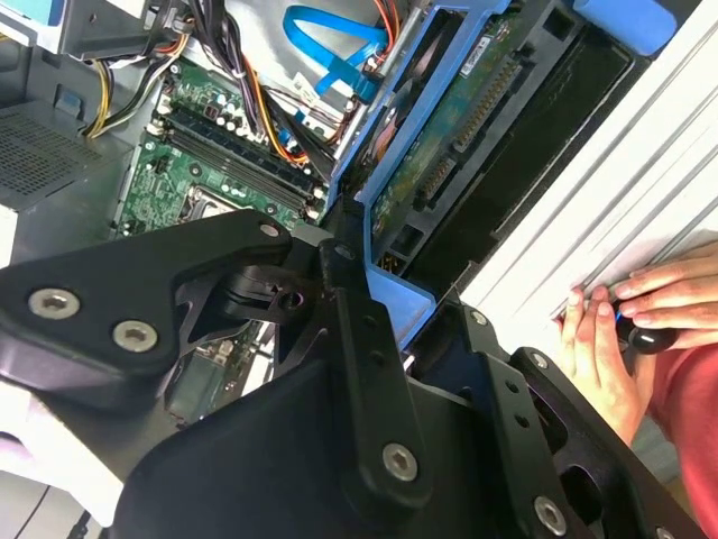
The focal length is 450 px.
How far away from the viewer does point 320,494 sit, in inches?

2.5 inches from the camera.

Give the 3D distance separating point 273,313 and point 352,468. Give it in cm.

Roughly 5.6 centimetres.

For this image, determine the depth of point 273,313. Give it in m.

Approximately 0.112 metres.

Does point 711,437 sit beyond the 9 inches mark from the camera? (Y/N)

Y.

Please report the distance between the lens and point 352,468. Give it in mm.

I'd say 63 millimetres.

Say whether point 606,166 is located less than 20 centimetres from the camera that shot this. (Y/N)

N.

